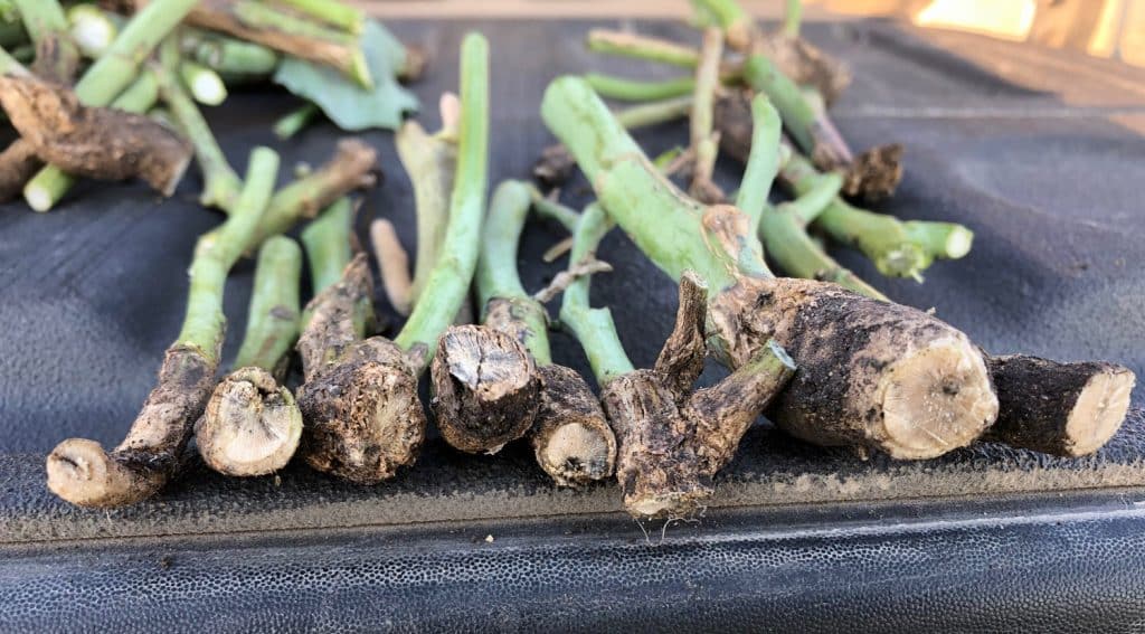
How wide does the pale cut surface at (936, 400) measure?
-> 0.029 m.
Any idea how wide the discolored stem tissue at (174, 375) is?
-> 0.014 m.
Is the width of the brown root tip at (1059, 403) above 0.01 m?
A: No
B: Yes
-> B
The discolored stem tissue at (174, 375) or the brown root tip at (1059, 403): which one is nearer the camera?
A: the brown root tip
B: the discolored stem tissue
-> A
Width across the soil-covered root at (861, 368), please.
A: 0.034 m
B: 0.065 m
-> A
